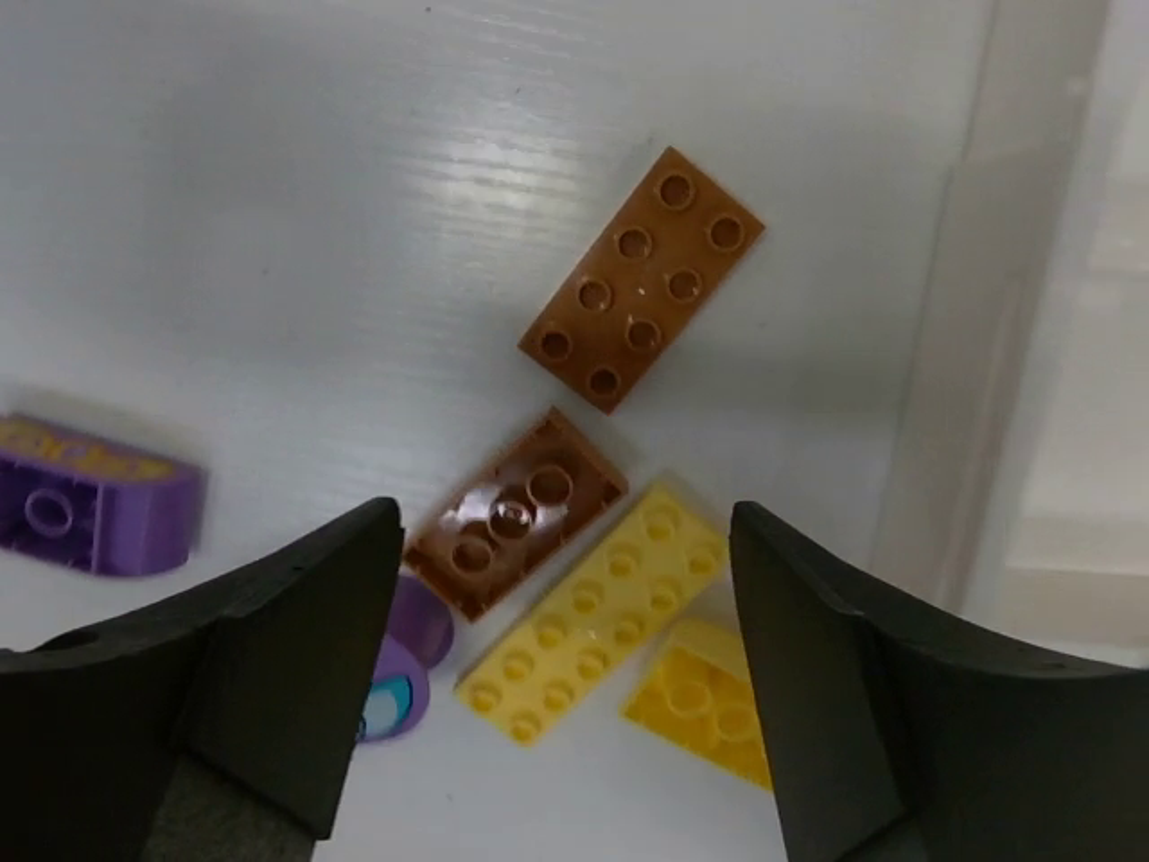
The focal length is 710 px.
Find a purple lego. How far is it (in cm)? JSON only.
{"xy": [90, 503], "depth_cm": 19.5}
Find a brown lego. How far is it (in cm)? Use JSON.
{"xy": [679, 232], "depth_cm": 17.8}
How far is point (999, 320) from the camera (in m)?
0.147
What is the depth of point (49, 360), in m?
0.202
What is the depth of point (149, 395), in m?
0.204
